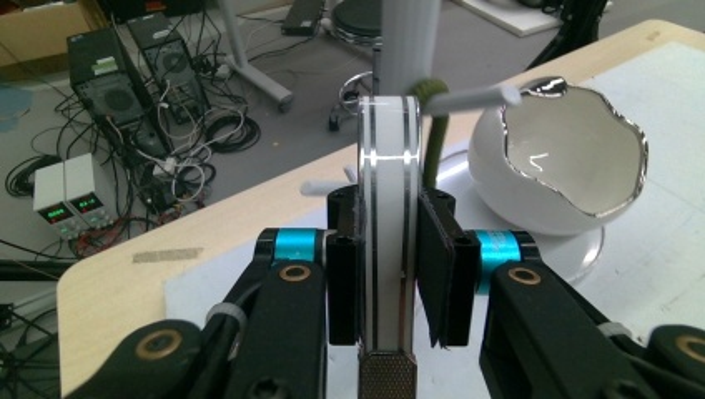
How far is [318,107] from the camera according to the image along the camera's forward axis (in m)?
1.604

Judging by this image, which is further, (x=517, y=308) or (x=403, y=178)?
(x=403, y=178)

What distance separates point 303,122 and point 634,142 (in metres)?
1.347

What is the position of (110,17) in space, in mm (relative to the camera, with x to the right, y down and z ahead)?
(-1454, -1094, 2147)

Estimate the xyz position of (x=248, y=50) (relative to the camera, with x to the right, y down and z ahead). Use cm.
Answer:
(-57.7, -82.4, 198.9)

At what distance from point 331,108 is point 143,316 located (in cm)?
137.4

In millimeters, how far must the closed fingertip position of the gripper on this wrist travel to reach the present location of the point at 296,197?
300

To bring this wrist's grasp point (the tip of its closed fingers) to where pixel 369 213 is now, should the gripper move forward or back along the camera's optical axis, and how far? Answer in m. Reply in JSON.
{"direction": "back", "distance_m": 0.026}

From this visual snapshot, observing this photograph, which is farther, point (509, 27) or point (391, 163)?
point (509, 27)

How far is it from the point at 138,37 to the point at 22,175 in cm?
70.9

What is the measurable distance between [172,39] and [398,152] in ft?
5.142

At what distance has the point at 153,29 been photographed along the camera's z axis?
1432 millimetres

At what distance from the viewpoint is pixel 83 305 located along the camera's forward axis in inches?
12.81

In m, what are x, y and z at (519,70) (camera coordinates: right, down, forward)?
(0.818, -0.633, 1.763)

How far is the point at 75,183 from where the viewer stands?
1.124 metres

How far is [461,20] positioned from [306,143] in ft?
4.550

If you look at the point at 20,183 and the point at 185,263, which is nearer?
the point at 185,263

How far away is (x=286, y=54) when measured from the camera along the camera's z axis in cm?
194.1

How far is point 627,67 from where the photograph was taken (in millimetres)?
520

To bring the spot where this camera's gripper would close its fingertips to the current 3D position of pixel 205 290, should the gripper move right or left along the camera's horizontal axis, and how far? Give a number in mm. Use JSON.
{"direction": "left", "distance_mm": 137}

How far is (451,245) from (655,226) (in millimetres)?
372

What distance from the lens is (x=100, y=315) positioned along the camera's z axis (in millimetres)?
318

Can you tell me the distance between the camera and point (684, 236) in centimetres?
32.8

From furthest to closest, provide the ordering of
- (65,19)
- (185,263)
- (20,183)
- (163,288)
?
1. (65,19)
2. (20,183)
3. (185,263)
4. (163,288)

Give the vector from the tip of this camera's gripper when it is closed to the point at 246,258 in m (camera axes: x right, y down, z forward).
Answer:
(-0.107, 0.047, 0.217)

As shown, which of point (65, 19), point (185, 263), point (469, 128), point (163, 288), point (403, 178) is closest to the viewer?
point (403, 178)

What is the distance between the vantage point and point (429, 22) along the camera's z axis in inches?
5.01
